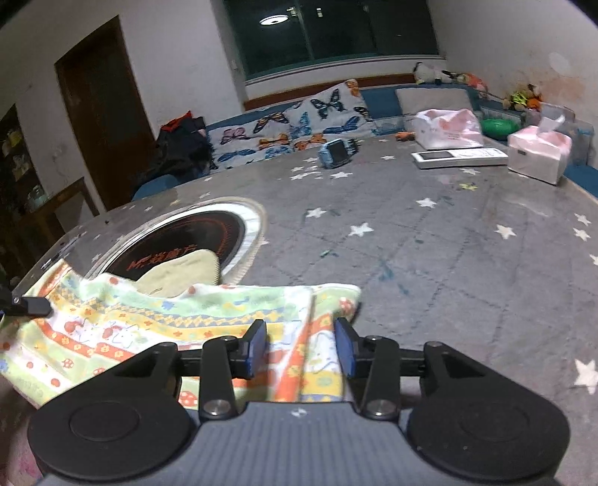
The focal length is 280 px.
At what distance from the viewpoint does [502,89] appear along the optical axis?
142.4cm

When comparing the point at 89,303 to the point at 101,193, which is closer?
the point at 89,303

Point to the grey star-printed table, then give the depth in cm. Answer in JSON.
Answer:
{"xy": [448, 254], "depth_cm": 20.6}

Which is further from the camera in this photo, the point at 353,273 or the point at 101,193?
the point at 101,193

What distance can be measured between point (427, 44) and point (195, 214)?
122.76 inches

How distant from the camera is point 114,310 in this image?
0.21 meters

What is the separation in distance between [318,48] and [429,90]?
4.157 feet

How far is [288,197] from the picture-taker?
1.230 ft

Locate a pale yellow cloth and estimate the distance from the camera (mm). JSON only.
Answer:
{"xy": [183, 272], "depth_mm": 260}

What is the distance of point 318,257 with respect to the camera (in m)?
0.24

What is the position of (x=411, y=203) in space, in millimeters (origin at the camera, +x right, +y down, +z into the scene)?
(125, -62, 287)

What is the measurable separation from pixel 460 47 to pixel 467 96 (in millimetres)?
778

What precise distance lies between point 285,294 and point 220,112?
85.92 inches

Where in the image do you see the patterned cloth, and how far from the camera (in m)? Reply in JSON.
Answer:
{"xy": [179, 321], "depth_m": 0.186}

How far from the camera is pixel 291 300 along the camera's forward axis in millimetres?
171

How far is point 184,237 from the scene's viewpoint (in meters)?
0.37

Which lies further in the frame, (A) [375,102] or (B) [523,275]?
(A) [375,102]

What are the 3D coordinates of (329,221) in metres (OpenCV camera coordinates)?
(0.033, -0.039, 0.293)

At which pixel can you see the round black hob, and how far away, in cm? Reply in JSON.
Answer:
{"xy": [194, 239], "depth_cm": 35.2}

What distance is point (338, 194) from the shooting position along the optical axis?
1.133ft

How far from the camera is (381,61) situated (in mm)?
2060
